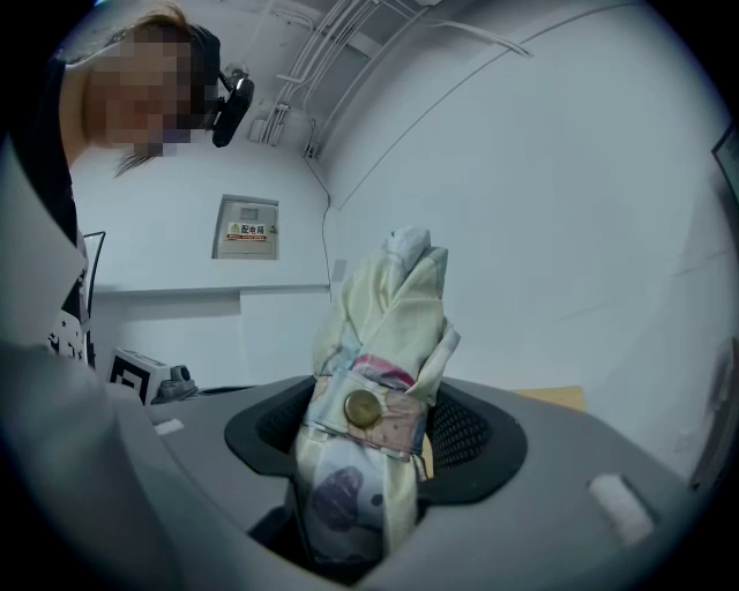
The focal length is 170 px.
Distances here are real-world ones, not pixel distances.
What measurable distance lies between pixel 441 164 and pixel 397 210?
33.2 centimetres

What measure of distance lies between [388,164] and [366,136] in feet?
1.45

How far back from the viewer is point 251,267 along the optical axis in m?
1.04

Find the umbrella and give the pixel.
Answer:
[377, 391]

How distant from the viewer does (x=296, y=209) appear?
52.41 inches

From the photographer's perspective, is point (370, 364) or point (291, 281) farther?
point (291, 281)

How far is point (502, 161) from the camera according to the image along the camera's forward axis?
1.508 feet

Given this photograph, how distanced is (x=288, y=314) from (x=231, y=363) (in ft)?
1.66

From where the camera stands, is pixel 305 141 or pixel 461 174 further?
pixel 305 141

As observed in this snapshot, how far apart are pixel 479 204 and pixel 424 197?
0.936 feet

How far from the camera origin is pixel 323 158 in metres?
1.58

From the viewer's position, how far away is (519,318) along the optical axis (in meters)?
0.48

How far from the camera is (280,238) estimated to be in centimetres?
120.2

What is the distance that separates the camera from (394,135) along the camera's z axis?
0.87 metres

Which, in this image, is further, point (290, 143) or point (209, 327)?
point (290, 143)

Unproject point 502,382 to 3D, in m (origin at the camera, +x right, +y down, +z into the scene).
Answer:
(0.494, 0.336, 0.513)

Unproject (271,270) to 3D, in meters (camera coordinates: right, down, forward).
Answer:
(-0.686, -0.154, 1.115)

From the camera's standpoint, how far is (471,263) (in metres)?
0.62
